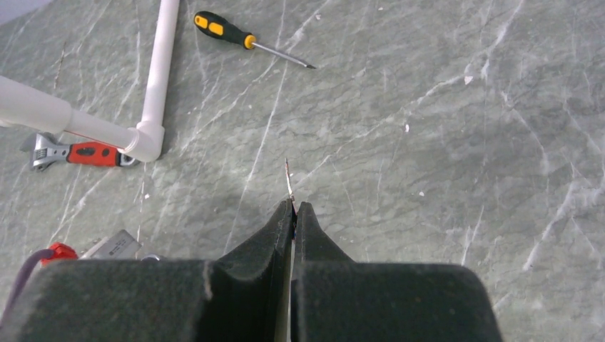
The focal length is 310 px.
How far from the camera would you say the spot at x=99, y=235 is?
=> Estimated at 0.409 metres.
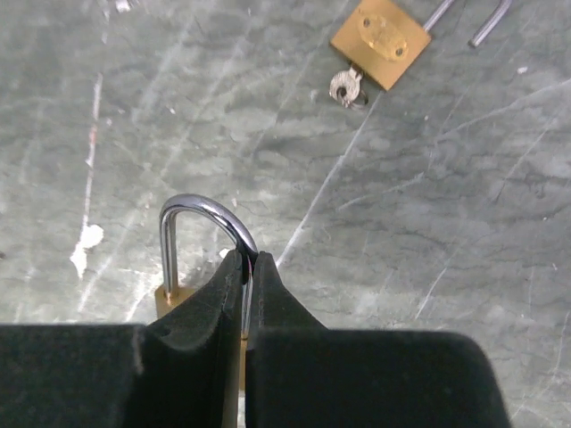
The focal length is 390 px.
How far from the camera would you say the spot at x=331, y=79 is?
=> Estimated at 0.195 metres.
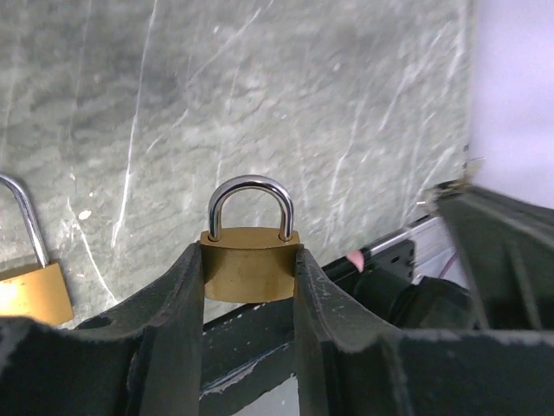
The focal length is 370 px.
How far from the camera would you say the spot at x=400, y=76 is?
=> Estimated at 0.433 metres.
